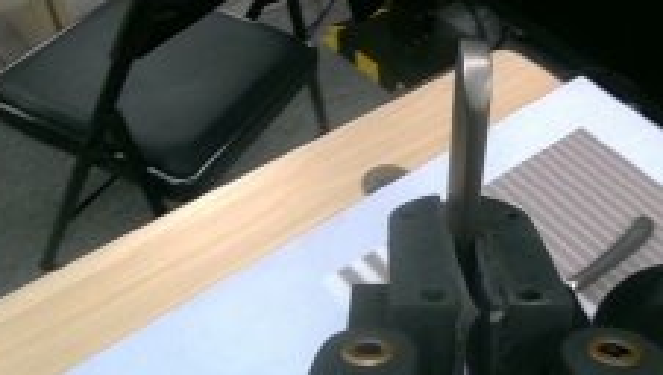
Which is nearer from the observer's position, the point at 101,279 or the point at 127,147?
the point at 101,279

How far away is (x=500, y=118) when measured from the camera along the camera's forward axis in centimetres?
62.4

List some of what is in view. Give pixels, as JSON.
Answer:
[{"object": "spoon", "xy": [470, 121]}]

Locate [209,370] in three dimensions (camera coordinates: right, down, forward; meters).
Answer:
(-0.079, 0.120, 0.422)

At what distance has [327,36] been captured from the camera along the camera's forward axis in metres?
1.869

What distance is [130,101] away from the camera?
982 millimetres

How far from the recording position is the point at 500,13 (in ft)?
6.134

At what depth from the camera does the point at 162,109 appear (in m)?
0.971

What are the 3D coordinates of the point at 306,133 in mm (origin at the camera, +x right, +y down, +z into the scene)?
(-53, -123, 1472)

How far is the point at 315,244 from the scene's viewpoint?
0.491 m

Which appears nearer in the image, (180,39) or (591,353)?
(591,353)

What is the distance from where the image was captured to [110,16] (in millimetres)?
1129

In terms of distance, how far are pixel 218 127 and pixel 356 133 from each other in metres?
0.406

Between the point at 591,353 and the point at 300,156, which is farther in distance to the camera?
the point at 300,156

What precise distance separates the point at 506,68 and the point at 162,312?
0.431 m

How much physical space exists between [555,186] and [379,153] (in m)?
0.161

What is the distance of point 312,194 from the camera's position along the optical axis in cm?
55.5

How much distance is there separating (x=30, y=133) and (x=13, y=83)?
8.0 centimetres
